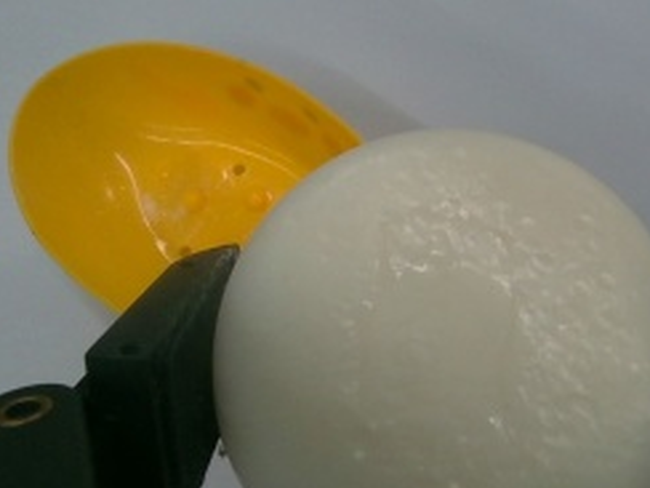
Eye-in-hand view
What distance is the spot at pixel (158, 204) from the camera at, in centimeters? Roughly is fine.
19 cm.

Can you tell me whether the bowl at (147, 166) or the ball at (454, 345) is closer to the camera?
The ball.

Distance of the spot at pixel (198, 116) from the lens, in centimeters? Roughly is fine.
18 cm.

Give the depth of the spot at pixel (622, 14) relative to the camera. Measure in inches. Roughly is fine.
8 in.

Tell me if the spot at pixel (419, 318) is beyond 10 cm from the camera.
No.

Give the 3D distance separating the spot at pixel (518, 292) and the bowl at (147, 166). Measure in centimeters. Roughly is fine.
14 cm.

